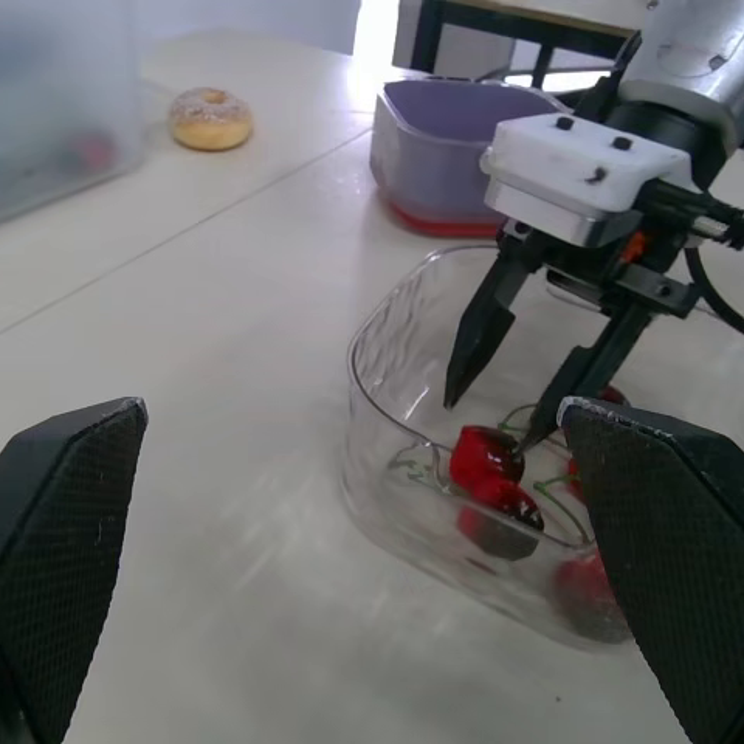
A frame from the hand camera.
Which side should I shove the cherry near 485,453 from, right or left, so it slides out of the frame across the more distant side edge? Answer: right
Would pulling the cherry near 485,453 to the left bring it closer to the centre of the photo? Answer: yes
